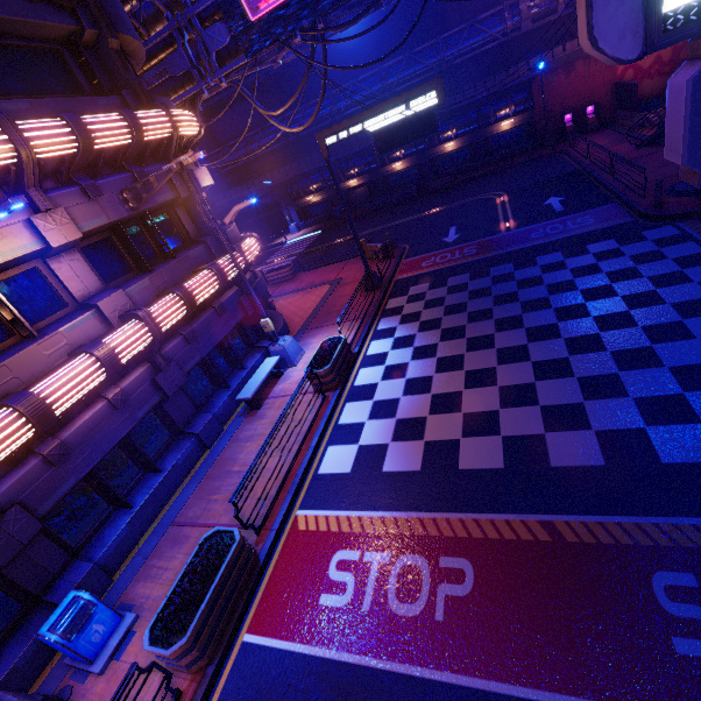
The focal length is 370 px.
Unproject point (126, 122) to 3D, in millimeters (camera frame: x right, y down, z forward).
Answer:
(-6214, -6300, 10557)

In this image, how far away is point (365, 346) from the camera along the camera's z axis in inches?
575

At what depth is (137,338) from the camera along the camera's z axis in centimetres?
979

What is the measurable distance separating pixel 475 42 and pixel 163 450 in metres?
36.2

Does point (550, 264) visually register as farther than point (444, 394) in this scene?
Yes

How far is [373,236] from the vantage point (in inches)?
1144

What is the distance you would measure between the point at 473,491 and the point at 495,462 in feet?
2.84

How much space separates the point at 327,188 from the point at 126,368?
35.9m

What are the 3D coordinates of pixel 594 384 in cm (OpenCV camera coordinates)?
(581, 83, 878)

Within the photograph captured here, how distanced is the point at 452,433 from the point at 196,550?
625 cm

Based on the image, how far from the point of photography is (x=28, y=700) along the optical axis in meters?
6.25

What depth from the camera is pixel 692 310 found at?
966cm

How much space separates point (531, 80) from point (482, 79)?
153 inches

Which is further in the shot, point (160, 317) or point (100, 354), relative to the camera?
point (160, 317)

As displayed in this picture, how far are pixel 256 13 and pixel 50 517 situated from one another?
59.6 ft

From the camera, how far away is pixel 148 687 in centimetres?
652

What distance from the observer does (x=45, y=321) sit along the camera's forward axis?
919 centimetres

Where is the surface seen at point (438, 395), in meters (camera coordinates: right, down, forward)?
(2.51, 1.29, 10.55)

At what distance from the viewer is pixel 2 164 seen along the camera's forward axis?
26.3 ft

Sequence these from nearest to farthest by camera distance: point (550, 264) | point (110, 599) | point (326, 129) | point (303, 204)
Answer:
1. point (110, 599)
2. point (550, 264)
3. point (326, 129)
4. point (303, 204)

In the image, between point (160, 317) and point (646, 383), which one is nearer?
point (646, 383)

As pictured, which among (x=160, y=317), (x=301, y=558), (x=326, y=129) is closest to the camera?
(x=301, y=558)

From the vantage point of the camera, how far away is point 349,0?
14742 mm
